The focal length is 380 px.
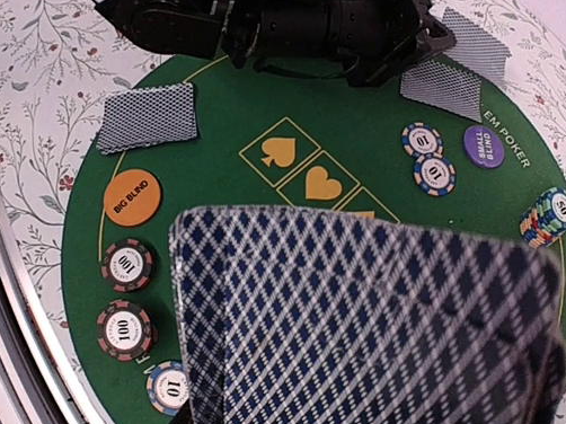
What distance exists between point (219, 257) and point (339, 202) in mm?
246

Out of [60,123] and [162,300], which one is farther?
[60,123]

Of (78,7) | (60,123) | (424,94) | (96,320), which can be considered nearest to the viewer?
(96,320)

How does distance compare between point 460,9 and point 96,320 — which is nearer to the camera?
point 96,320

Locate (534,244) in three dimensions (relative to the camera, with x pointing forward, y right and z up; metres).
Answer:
(0.295, 0.227, -0.029)

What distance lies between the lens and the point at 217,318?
0.067m

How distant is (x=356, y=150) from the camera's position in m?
0.323

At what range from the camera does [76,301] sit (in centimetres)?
26.1

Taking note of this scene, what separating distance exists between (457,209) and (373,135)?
0.098m

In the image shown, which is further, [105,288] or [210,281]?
[105,288]

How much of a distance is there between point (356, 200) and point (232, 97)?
143mm

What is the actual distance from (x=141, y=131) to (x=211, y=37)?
0.427 ft

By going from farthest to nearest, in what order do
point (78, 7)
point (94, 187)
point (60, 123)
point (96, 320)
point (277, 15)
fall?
point (78, 7) > point (60, 123) > point (94, 187) > point (96, 320) > point (277, 15)

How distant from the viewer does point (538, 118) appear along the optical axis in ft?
1.184

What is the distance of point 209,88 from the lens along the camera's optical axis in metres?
0.337

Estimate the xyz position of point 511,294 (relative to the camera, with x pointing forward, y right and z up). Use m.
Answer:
(0.037, 0.025, -0.009)

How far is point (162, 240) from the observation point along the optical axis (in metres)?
0.282

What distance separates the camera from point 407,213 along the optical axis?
0.305 meters

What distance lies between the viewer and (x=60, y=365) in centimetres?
25.2

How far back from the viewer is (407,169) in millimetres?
320

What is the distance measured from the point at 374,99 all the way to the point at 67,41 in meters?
0.342

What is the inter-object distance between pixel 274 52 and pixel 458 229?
0.205 metres

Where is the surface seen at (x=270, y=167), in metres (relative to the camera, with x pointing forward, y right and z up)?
(0.311, -0.011, 0.036)
